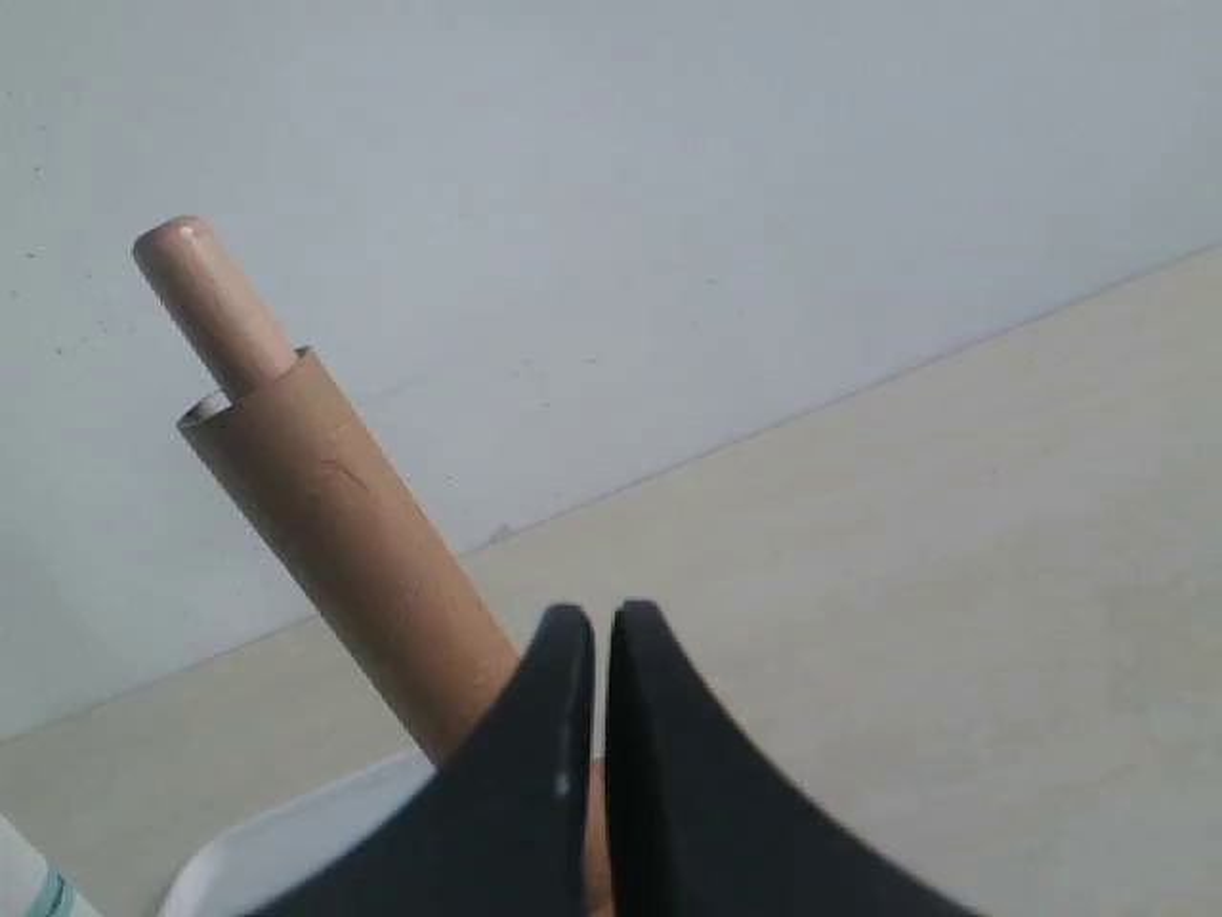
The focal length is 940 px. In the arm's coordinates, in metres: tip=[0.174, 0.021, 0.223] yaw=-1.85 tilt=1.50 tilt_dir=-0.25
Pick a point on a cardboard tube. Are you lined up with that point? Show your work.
Cardboard tube: pixel (354, 545)
Where the gripper would land if it went straight down: below the image
Error right in the image ≈ -0.112 m
Error up in the image ≈ 0.171 m
Image right, in the arm's axes = (cos(yaw), sin(yaw)) = (cos(-1.85), sin(-1.85)) = (-0.276, -0.961)
Image up, in the arm's axes = (-sin(yaw), cos(yaw)) = (0.961, -0.276)
Move = error right · image right + error up · image up = -0.112 · (-0.276, -0.961) + 0.171 · (0.961, -0.276) = (0.195, 0.060) m
New position = tip + move = (0.174, 0.021) + (0.195, 0.060) = (0.369, 0.081) m
Distance to move = √(0.195² + 0.060²) = 0.204 m
Lined up (within 0.02 m)? 0.204 ≥ 0.02, so no
